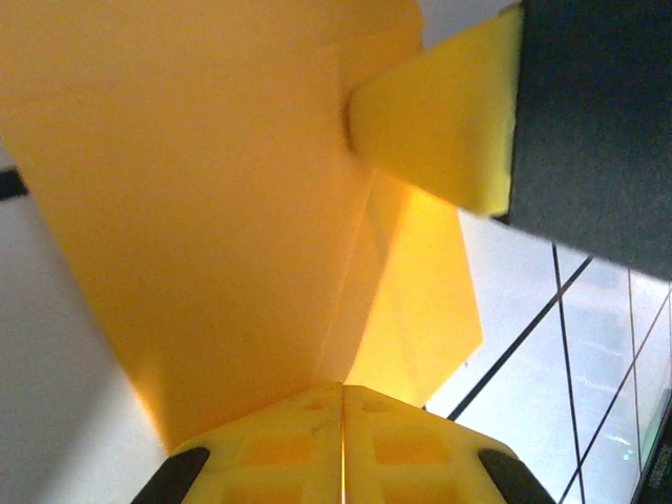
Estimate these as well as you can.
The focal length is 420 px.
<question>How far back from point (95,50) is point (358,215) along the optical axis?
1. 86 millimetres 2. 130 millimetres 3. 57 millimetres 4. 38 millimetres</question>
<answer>4</answer>
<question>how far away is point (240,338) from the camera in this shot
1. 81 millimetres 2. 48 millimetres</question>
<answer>1</answer>
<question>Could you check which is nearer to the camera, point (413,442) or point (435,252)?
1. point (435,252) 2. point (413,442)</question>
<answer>2</answer>
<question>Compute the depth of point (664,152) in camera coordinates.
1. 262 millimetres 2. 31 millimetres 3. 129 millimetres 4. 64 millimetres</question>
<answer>4</answer>
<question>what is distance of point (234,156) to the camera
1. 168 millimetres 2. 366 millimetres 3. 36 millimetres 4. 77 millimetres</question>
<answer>4</answer>
